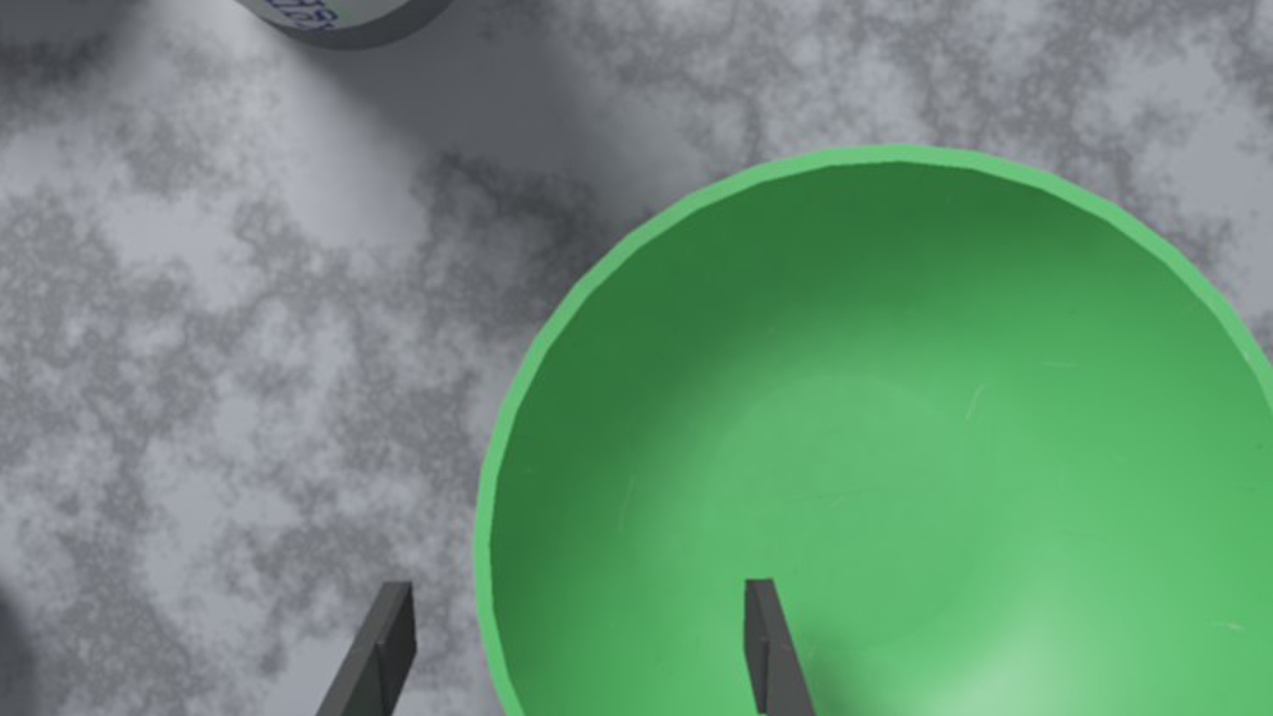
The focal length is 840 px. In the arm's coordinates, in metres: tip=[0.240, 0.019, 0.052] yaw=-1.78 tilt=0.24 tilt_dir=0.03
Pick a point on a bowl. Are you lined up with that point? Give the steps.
Bowl: at (899, 473)
Going straight down, the gripper lands at: (584, 599)
Offset right in the picture ~ 0.070 m
Offset up in the picture ~ 0.024 m
Picture right, in the arm's axes = (cos(yaw), sin(yaw)) = (cos(-1.78), sin(-1.78)) = (-0.208, -0.978)
Picture up, in the arm's axes = (-sin(yaw), cos(yaw)) = (0.978, -0.208)
Move = offset right * picture right + offset up * picture up = 0.070 * (-0.208, -0.978) + 0.024 * (0.978, -0.208) = (0.009, -0.073) m
Target = tip + move = (0.240, 0.019) + (0.009, -0.073) = (0.249, -0.054) m
Length of the move = sqrt(0.009**2 + (-0.073)**2) = 0.074 m
Lined up (within 0.02 m)? 0.074 >= 0.02, so no
